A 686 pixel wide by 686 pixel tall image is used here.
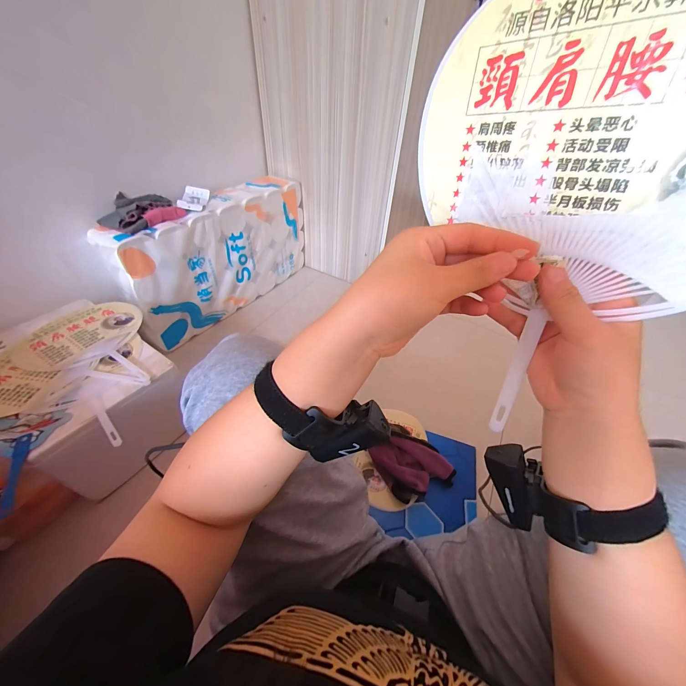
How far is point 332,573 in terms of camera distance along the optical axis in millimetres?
335

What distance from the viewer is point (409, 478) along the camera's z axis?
60.3cm

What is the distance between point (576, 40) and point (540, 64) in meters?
0.02

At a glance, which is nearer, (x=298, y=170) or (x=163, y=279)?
(x=163, y=279)

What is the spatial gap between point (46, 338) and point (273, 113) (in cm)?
88.2

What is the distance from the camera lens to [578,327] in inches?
7.33

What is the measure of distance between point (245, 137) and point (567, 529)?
122.1 centimetres

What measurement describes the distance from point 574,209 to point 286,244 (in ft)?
3.25

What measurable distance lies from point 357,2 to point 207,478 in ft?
3.23

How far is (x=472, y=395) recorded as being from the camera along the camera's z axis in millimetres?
748

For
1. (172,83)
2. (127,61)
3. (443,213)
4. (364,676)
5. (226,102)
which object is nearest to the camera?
(364,676)

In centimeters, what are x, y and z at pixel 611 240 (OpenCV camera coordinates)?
(16.8, -6.4, 18.2)

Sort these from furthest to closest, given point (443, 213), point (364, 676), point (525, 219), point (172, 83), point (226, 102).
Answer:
point (226, 102) → point (172, 83) → point (443, 213) → point (525, 219) → point (364, 676)

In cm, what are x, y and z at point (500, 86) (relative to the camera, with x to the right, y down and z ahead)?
(10.2, -16.6, 18.8)

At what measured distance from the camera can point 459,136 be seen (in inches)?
8.30

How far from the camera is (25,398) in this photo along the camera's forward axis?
0.49 metres

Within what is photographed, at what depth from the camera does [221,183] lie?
3.232 ft

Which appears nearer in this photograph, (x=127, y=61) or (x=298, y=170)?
(x=127, y=61)

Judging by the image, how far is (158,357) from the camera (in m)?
0.58

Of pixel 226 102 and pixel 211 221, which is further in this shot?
pixel 226 102

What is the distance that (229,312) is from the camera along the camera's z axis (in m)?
0.97

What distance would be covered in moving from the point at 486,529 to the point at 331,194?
3.268ft

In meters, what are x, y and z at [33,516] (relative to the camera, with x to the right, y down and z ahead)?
(-0.538, 0.301, 0.503)
